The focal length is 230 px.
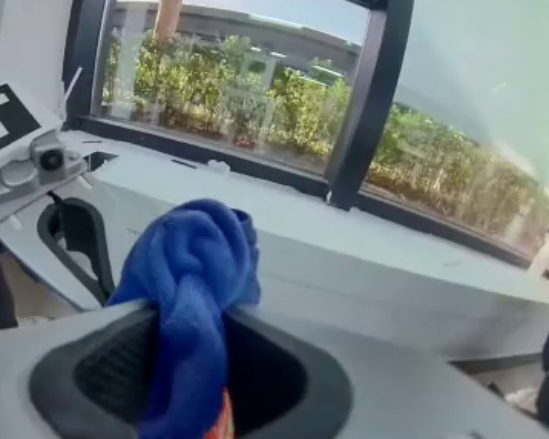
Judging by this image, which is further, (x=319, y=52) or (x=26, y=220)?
(x=319, y=52)

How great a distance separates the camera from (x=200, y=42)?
561 millimetres

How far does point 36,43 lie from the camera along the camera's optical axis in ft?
0.931

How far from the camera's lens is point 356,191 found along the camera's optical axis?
68.4 cm

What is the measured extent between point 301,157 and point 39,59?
0.862 meters

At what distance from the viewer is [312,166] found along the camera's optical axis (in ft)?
2.514

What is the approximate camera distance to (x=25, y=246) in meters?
0.093

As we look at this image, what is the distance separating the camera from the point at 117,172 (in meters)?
0.419

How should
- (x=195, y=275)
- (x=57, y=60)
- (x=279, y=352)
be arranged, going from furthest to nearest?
(x=57, y=60) > (x=195, y=275) > (x=279, y=352)

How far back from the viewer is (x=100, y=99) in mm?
590

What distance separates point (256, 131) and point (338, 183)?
29.0 cm

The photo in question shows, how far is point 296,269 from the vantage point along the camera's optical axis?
0.485m

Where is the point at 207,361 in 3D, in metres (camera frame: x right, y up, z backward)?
(-0.023, -0.059, -0.086)

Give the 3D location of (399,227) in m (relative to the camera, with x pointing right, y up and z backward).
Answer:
(0.402, -0.033, -0.758)

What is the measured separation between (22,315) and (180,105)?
2.589 feet

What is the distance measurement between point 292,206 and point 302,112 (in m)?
0.309

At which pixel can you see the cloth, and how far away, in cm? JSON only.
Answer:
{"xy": [190, 272], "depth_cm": 9.2}

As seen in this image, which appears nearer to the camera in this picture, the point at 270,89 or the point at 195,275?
the point at 195,275
